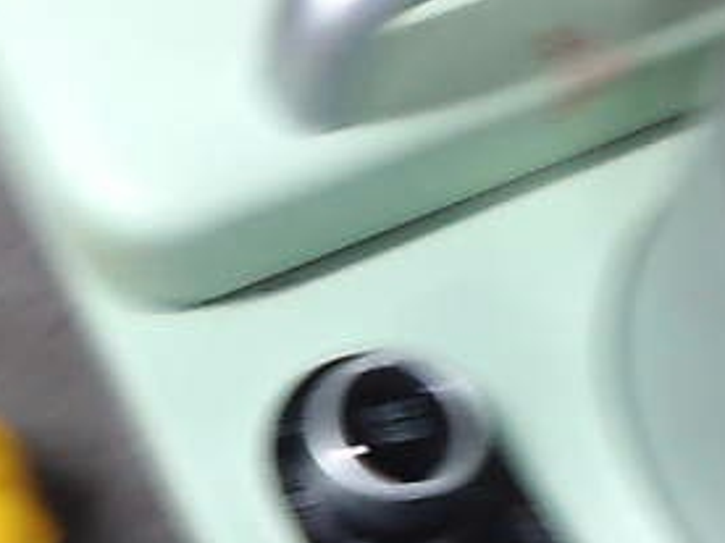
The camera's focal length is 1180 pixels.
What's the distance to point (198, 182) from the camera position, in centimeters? 24.9cm.
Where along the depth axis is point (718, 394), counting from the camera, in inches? 8.8in.
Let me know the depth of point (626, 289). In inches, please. 10.8in.
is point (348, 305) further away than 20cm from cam Yep.
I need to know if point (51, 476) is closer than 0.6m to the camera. Yep.
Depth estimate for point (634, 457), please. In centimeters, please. 25.9cm.
